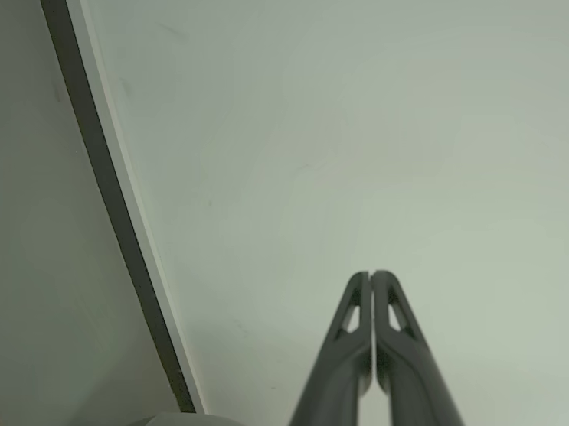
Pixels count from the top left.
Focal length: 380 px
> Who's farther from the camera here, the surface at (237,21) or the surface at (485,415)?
surface at (485,415)
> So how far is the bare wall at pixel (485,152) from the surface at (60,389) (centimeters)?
80.8
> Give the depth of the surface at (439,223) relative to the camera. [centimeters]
64.7
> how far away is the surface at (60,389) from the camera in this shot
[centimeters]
65.6
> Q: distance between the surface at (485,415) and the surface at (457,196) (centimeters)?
59.7
